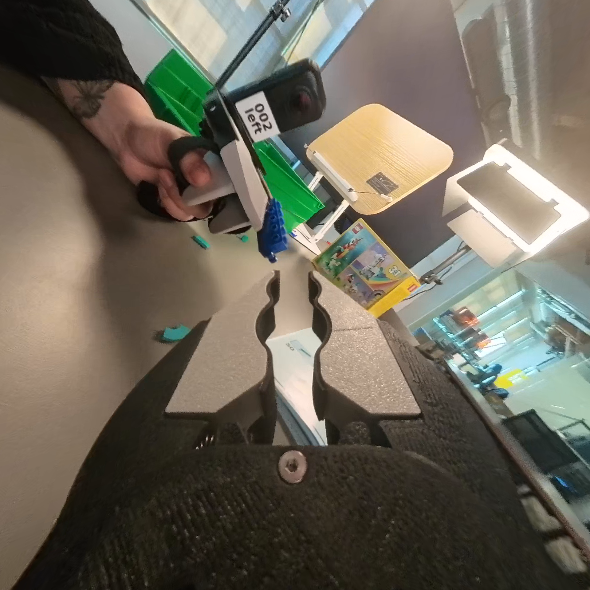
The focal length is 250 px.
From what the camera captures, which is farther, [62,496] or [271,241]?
[271,241]

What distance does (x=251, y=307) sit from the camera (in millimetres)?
103

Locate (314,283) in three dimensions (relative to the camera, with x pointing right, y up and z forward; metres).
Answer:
(0.010, 0.006, 0.121)

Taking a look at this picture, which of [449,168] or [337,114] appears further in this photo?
[449,168]

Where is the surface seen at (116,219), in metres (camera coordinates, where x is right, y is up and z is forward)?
(-0.140, 0.059, 0.194)

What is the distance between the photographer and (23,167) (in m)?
0.16

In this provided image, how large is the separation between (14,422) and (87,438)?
0.93 inches

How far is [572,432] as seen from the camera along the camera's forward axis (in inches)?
163.10

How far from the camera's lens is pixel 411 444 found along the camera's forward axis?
57 millimetres

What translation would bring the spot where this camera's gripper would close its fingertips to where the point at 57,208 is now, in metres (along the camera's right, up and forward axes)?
(-0.154, 0.043, 0.008)

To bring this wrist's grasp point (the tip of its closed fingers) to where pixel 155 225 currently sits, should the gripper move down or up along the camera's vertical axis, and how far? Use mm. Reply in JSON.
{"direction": "up", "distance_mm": 50}

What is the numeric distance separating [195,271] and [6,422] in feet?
0.51

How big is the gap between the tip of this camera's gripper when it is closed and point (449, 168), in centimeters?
208.3

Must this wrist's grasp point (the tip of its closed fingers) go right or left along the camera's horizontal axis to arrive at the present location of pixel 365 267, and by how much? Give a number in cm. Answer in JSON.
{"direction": "right", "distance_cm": 13.3}

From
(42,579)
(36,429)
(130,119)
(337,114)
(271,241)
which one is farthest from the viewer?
(337,114)

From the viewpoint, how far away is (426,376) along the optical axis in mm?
73

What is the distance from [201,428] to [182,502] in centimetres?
1.7

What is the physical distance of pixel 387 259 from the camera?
17.45 inches

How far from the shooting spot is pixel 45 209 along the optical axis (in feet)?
0.51

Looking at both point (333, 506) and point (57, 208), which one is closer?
point (333, 506)

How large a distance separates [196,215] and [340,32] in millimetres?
3092

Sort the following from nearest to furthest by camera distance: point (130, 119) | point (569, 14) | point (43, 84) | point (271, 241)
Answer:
point (271, 241) → point (130, 119) → point (43, 84) → point (569, 14)

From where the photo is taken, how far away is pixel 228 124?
6.56 inches

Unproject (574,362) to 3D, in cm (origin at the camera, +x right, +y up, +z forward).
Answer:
(504.2, -121.1, 446.6)

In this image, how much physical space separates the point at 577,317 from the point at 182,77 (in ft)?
21.25

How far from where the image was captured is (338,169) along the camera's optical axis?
0.64m
